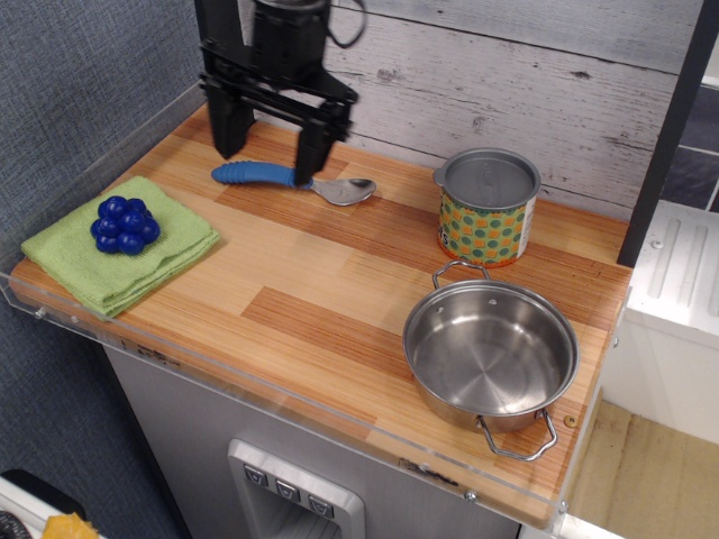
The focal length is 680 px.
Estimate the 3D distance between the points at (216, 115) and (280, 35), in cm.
7.2
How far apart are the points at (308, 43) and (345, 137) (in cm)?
5.7
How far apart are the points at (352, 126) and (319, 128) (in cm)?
2.2
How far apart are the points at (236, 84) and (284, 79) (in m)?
0.04
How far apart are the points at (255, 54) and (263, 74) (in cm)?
1.2
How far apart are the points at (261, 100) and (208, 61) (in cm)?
4.0
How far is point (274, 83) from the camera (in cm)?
39.2
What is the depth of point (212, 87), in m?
0.41
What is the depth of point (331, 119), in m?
0.40
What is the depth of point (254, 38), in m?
0.38
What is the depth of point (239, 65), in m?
0.40
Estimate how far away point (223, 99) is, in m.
0.41
